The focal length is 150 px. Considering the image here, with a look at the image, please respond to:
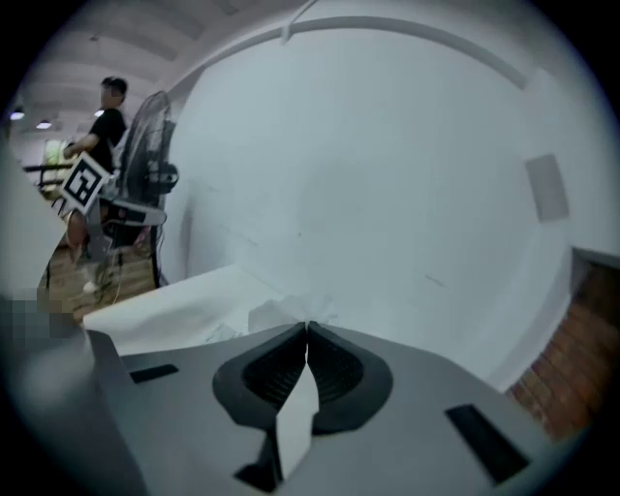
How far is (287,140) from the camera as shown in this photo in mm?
451

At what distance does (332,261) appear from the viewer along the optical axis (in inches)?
18.27

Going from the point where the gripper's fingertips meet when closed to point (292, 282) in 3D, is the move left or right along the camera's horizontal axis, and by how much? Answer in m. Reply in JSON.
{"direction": "left", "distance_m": 0.059}

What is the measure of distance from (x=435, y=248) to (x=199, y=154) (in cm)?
117.0

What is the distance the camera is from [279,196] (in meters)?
0.495

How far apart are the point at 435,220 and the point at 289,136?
0.551 metres

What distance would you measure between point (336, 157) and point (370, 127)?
0.146 metres

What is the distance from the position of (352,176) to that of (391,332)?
526mm

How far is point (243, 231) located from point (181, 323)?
0.403 m

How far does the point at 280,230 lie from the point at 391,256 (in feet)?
1.234

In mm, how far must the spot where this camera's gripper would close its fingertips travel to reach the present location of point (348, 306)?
410

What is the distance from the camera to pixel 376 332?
1.458 feet

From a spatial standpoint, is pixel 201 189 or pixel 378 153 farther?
pixel 201 189

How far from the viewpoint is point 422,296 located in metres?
0.377

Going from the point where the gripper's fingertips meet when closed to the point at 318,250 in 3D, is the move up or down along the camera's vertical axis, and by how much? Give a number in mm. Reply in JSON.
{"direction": "up", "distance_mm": 55}

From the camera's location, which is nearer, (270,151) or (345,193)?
(345,193)

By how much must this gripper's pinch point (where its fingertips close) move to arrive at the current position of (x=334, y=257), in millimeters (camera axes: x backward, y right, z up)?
(-354, 86, 33)

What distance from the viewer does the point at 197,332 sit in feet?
0.904

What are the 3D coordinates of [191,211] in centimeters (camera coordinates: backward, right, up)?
(-70.6, -69.5, 23.1)

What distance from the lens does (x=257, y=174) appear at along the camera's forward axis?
0.513 metres

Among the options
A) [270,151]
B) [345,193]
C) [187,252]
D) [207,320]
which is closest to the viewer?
[207,320]

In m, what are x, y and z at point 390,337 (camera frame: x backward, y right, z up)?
(-0.428, 0.281, -0.301)

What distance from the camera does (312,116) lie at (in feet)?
1.327

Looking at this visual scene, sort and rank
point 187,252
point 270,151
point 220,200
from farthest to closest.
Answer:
point 187,252 > point 220,200 > point 270,151

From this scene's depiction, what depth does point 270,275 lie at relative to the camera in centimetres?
56.0

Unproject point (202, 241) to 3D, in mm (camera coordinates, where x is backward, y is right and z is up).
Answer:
(-697, -585, 51)

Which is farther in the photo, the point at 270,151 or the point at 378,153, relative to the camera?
the point at 270,151
